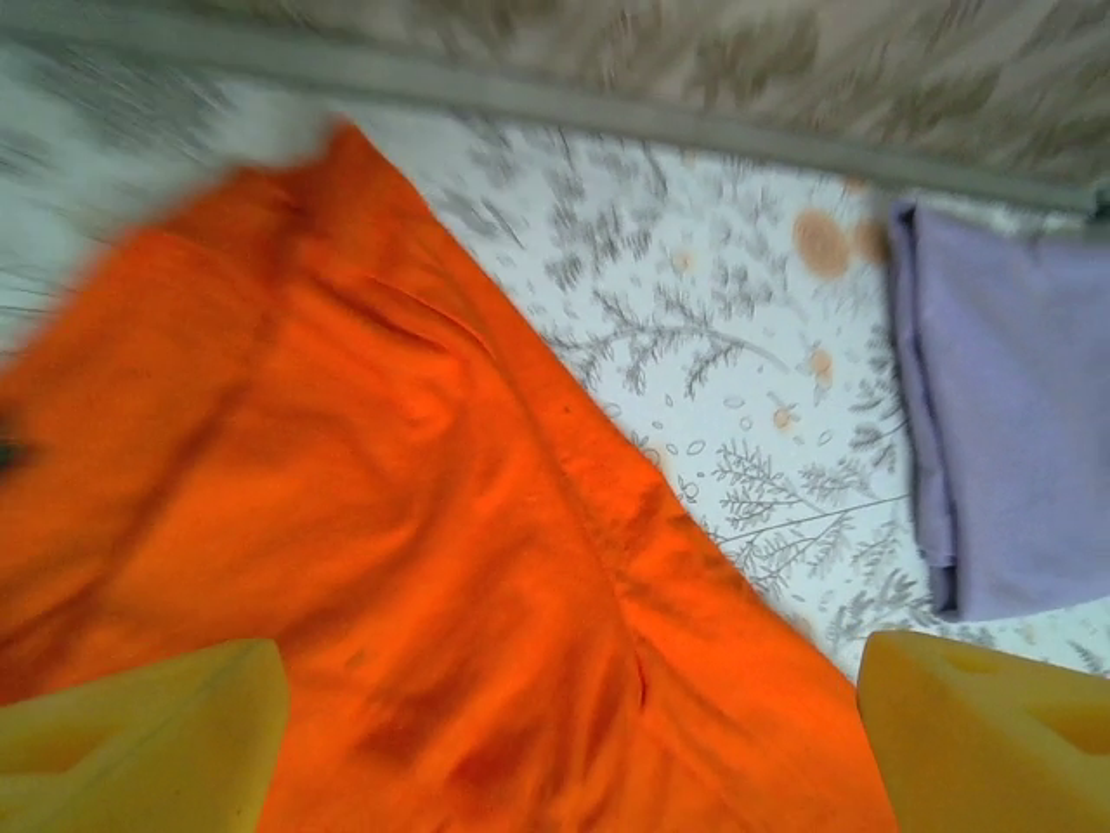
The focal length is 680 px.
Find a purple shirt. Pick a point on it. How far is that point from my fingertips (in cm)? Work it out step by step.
Where the fingertips would meet: at (573, 665), depth ≈ 9.4 cm
Purple shirt: at (1005, 417), depth ≈ 36.8 cm
Ahead = object depth - fingertip depth = 36.8 - 9.4 = 27.4 cm
Right of the fingertips ≈ 24.2 cm
Down from the fingertips ≈ -3.5 cm
Total distance = sqrt(ahead^2 + right^2 + down^2) = sqrt(27.4^2 + 24.2^2 + (-3.5)^2) = 36.7 cm
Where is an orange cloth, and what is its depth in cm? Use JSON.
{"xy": [347, 519], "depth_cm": 21.8}
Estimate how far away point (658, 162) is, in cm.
31.3
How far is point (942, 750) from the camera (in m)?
0.074
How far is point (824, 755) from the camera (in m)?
0.292
